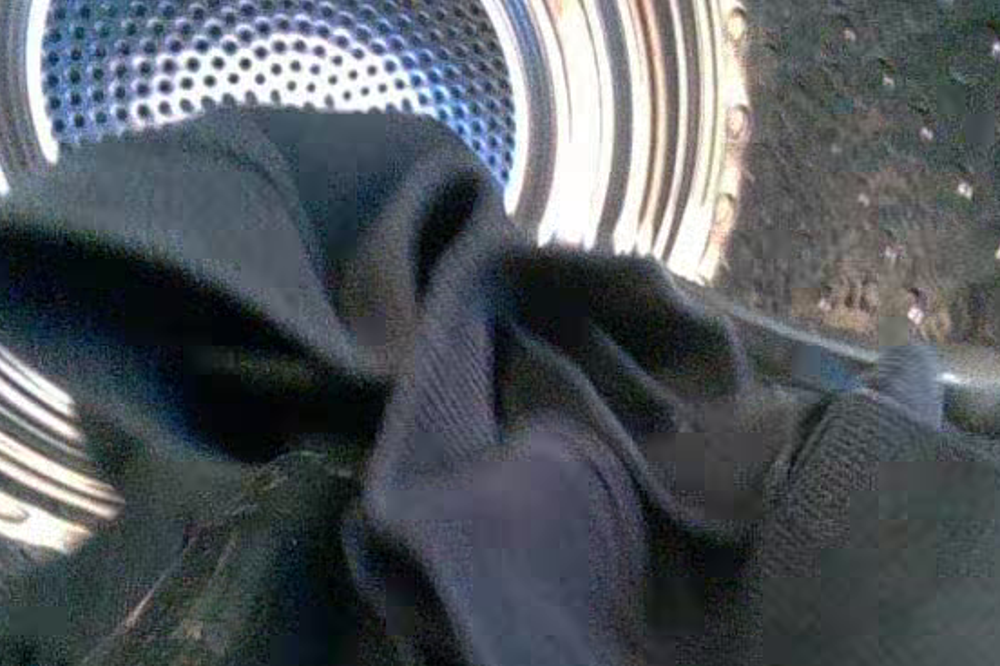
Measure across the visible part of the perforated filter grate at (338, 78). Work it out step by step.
Real span ≈ 30.4 cm
Opposite edges: (45, 54), (509, 92)
Apparent span = √((509 - 45)² + (92 - 54)²) = 466 px
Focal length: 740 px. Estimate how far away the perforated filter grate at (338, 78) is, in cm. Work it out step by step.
Distance from the camera = focal length × real span / apparent span = 740 × 30.4 / 466 = 48.3 cm
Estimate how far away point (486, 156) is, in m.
0.578
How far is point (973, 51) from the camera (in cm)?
34.5
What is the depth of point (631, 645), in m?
0.083
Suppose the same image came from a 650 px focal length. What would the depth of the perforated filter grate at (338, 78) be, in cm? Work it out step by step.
Distance from the camera = focal length × real span / apparent span = 650 × 30.4 / 466 = 42.4 cm
